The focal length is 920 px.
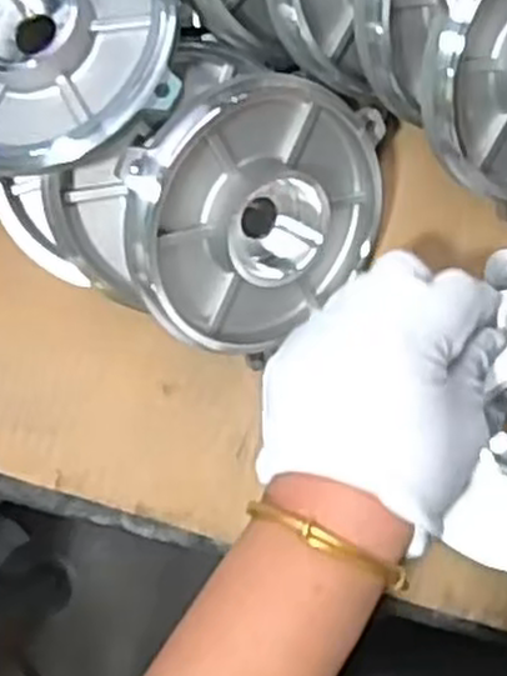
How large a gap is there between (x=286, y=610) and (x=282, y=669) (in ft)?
0.058

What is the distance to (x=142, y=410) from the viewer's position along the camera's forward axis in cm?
41.8

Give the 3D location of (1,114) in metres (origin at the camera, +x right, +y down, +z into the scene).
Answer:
(-0.097, -0.087, 0.353)

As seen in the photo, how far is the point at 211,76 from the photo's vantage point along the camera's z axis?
1.210 ft

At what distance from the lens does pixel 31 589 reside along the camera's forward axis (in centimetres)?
113.7

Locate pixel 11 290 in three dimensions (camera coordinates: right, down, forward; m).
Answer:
(-0.111, -0.022, 0.427)

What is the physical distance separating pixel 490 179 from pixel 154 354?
0.166 m

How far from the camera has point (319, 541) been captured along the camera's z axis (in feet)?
1.042

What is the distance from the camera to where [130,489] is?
1.369 feet

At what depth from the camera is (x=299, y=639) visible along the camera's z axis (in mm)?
310

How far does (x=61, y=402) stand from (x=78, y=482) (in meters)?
0.036

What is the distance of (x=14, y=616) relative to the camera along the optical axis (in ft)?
3.679

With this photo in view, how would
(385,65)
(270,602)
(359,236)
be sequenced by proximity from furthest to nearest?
(359,236), (385,65), (270,602)

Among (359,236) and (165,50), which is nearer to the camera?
(165,50)

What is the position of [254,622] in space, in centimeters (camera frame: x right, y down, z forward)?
(0.0, 9.3, 31.2)

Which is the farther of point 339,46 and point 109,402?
point 109,402

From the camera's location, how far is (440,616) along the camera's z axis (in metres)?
0.410

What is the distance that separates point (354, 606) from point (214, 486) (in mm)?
111

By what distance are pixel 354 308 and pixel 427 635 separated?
0.533 ft

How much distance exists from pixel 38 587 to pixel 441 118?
950 mm

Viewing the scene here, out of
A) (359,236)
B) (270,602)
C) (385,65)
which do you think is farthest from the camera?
(359,236)

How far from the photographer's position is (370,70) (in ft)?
1.154
